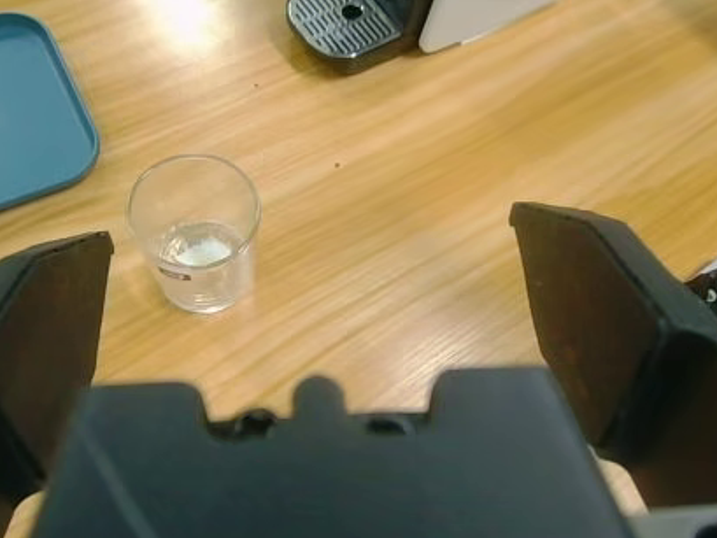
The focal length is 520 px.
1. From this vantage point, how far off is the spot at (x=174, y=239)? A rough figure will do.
14 in
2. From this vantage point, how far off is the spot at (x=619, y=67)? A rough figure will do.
20 in
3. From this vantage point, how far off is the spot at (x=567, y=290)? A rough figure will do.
4 in
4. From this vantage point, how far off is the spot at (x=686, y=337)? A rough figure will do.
3 in
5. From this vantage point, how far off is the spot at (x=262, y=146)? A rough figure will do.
16 in
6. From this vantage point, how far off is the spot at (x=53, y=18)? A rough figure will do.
16 in
